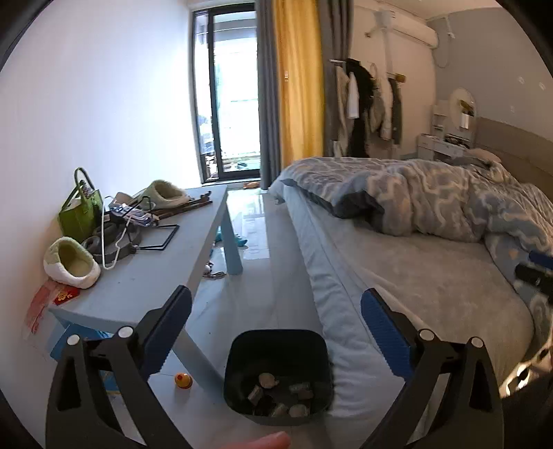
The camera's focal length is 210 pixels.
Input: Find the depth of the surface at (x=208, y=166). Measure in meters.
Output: around 2.348 m
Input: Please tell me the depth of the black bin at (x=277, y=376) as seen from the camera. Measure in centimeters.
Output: around 56.9 cm
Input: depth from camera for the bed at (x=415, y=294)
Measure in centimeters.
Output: around 31.2 cm
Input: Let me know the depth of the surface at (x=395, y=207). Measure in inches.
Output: around 17.7 in
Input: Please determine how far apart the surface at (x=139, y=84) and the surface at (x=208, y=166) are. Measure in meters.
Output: around 1.503 m
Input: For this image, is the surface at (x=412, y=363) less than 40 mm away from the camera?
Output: nope
